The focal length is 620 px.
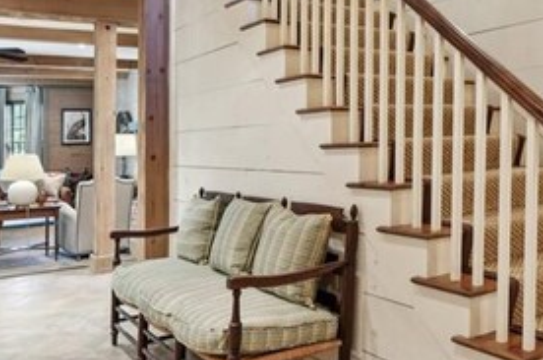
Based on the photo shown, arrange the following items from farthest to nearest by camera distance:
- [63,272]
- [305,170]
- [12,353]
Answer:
[63,272], [12,353], [305,170]

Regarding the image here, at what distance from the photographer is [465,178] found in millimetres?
2758

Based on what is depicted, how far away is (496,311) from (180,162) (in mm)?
2805

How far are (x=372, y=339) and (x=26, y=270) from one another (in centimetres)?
436

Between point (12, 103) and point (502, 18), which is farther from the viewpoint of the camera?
point (12, 103)

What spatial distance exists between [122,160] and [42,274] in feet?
24.3

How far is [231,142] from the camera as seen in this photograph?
146 inches

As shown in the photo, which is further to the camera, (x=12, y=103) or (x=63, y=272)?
(x=12, y=103)

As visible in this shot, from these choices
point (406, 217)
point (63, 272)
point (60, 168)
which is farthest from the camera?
point (60, 168)

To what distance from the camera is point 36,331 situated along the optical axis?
4034 mm

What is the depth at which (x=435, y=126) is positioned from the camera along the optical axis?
91.2 inches

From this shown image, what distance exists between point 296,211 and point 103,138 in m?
3.53

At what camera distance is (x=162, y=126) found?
5.08 meters

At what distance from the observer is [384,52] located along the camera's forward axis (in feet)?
8.28

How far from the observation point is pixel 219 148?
12.7 ft

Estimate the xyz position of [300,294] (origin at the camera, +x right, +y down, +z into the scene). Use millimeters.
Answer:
(130, 499, 2698)

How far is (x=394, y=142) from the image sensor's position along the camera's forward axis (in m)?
2.61

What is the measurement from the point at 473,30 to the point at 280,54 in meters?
1.12

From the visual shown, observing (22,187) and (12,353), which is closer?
(12,353)

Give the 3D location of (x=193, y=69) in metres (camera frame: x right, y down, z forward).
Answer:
(-0.51, -0.74, 4.21)

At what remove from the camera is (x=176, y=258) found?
3.64m

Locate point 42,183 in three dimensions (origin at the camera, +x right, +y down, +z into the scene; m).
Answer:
(-2.88, 0.05, 8.03)

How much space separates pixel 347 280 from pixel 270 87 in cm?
115
